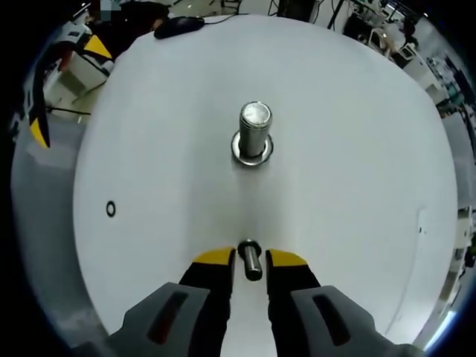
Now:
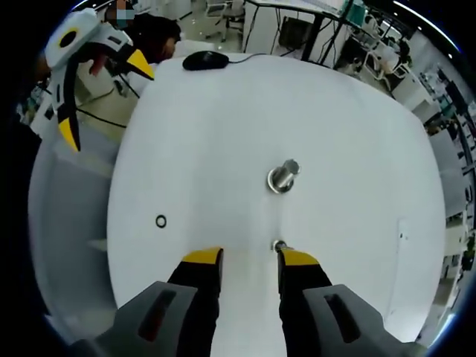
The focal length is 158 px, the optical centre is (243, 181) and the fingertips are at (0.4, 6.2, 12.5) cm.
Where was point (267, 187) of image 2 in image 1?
[233, 157]
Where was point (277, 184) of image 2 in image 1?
[247, 153]
